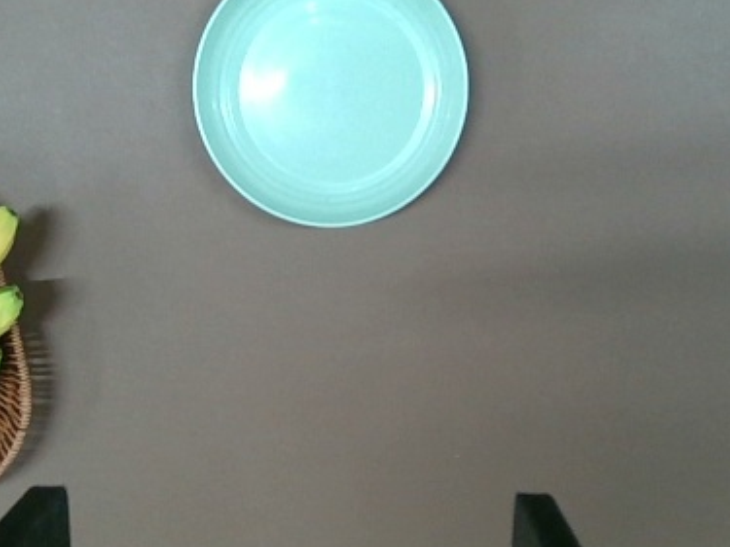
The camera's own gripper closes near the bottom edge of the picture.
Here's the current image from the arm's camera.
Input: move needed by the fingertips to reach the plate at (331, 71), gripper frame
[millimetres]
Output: Head 3 millimeters right, 159 millimeters up and 412 millimeters forward.
